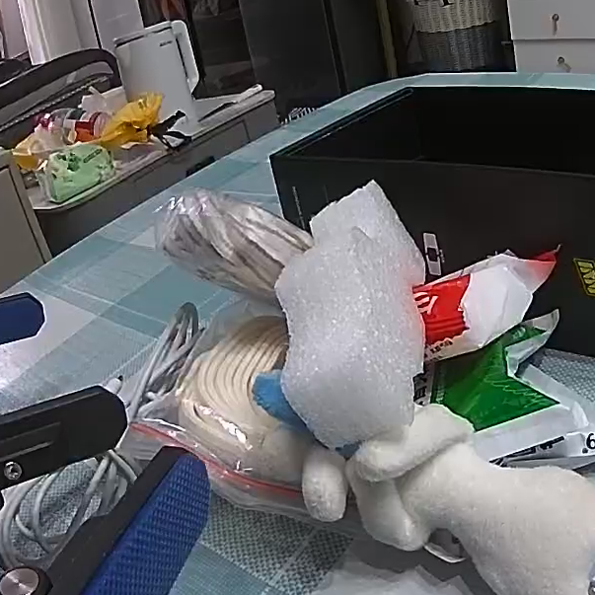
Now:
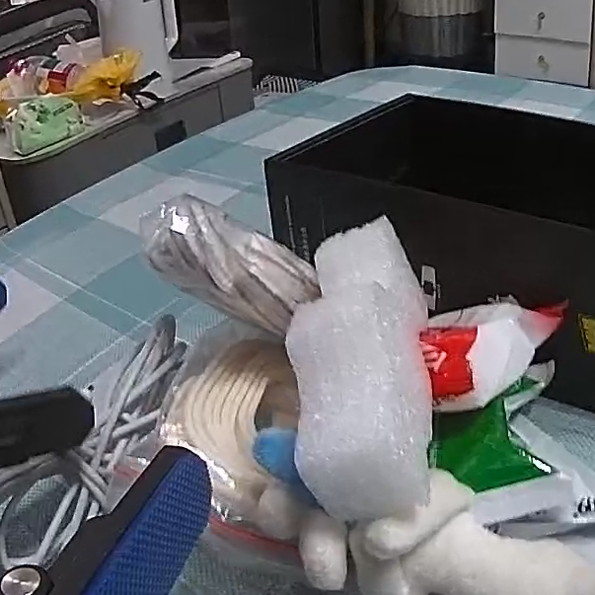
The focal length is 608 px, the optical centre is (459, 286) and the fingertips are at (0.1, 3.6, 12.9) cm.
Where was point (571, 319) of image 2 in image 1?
[566, 262]
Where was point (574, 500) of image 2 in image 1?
[580, 433]
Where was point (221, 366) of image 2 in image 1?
[235, 339]
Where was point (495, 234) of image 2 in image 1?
[488, 196]
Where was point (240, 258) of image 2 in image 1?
[239, 226]
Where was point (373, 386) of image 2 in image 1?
[351, 314]
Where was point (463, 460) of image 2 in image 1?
[466, 400]
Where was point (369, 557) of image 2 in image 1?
[363, 484]
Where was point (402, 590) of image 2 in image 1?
[404, 523]
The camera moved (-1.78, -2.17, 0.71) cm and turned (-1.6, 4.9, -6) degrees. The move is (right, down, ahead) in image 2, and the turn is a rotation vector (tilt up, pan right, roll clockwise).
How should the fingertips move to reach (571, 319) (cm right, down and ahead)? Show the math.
Match in image 1: (566, 262)
Lens distortion: small
Without the rotation = (566, 262) rotated by (1.6, -4.9, 6) degrees = (516, 254)
Shift in y = 254 − 319 = -65 px
Pixels from centre = 254 − 286 = -32 px
Depth = (focal length × move down − pixels from centre × move ahead) / shift = (608 × (-2.17) − (-32) × 0.71) / (-65) = (-1319.36 − (-22.72)) / (-65) = -1296.64 / (-65) = 19.9 cm
Right of the camera = (x − centre x) × depth / focal length = (571 − 459) × 19.9 / 608 = 3.7 cm
Down from the camera = (y − centre y) × depth / focal length = (319 − 286) × 19.9 / 608 = 1.1 cm
Offset = (right, down, depth) − fingertips = (3.7, 1.1, 19.9) − (0.1, 3.6, 12.9) = (3.6, -2.5, 7.0) cm
Between the fingers? no
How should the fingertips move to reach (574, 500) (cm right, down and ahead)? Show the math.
Match in image 1: (580, 433)
Lens distortion: too large to triangulate
Depth by eye ≈ 17.5 cm
Right of the camera ≈ 3.5 cm
Down from the camera ≈ 6.5 cm
Offset = (right, down, depth) − fingertips = (3.5, 6.5, 17.5) − (0.1, 3.6, 12.9) = (3.4, 2.9, 4.6) cm
Between the fingers? no
